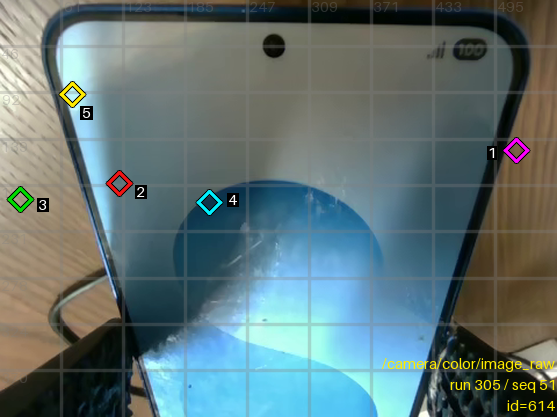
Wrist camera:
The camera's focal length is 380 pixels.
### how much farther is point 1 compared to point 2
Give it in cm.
12.6cm

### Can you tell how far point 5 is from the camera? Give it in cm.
6.2cm

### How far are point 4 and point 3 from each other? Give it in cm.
13.0cm

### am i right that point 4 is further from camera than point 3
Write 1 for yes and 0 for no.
0

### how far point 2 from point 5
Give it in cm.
1.7cm

